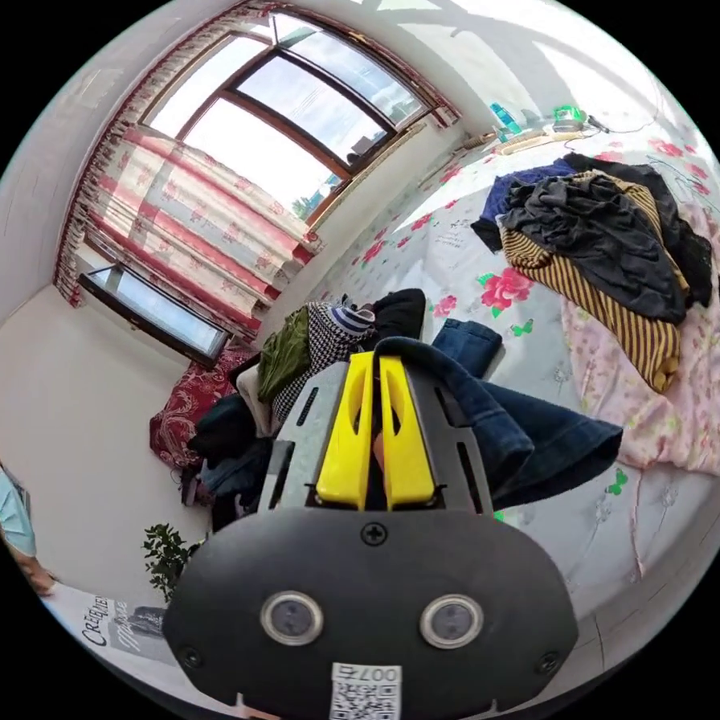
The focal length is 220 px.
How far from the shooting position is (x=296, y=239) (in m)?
1.520

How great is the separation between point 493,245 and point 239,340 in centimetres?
203.4

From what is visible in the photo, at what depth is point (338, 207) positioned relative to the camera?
4.810 feet

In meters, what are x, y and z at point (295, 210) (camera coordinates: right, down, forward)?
(-0.535, -1.205, 1.561)

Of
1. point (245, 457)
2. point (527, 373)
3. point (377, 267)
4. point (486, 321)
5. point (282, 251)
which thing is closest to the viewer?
point (527, 373)

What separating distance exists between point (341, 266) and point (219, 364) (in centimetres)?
129.0

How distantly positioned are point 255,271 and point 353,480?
188.6cm

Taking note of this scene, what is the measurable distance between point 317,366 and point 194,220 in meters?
1.755

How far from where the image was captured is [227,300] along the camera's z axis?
165.9 cm

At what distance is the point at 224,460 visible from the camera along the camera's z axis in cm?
82.6

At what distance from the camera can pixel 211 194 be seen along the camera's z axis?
118.9 centimetres

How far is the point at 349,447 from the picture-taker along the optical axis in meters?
0.072

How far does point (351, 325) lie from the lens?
0.462m

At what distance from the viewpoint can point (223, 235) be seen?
1.382m

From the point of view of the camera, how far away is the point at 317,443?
2.91 inches

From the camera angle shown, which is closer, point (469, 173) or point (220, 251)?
point (469, 173)

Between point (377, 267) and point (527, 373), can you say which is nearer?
point (527, 373)

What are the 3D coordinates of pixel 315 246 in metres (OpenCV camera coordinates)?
(-0.338, -0.846, 1.546)

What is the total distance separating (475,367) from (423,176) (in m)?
1.805

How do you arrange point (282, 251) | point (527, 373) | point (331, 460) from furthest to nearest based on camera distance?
1. point (282, 251)
2. point (527, 373)
3. point (331, 460)

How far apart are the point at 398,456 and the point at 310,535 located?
3.6cm

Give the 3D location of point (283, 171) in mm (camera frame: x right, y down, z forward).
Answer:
(-641, -1528, 1400)

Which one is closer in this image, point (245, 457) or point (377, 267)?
point (245, 457)
